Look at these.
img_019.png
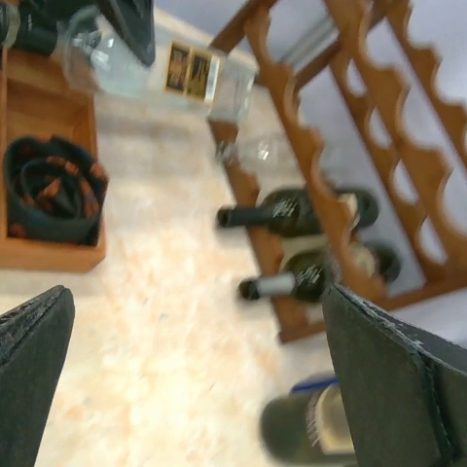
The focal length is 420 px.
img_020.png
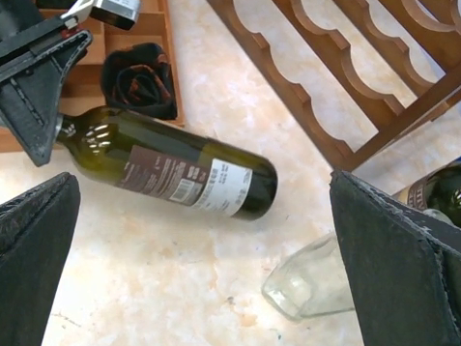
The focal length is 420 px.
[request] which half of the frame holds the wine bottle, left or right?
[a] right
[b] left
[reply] [b] left
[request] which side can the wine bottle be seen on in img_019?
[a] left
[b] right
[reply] [b] right
